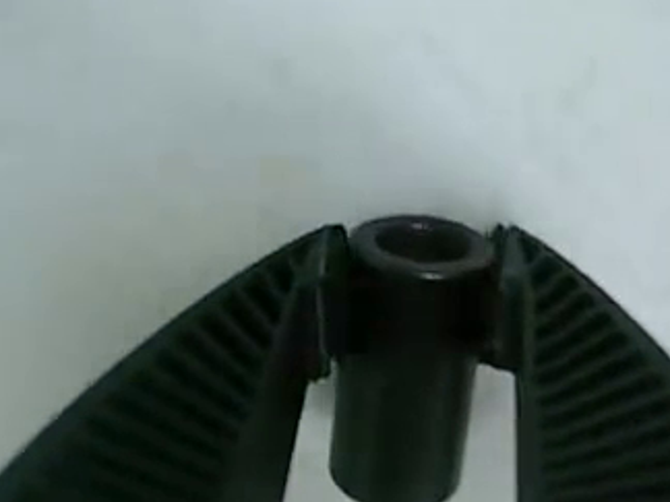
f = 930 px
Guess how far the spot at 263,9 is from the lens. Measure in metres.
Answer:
0.145 m
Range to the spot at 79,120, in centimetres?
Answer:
15.7 cm
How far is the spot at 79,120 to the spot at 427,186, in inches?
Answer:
2.3 in
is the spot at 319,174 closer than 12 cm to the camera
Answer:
no
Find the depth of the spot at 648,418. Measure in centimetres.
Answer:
9.7 cm
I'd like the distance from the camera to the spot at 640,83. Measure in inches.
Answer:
5.5 in
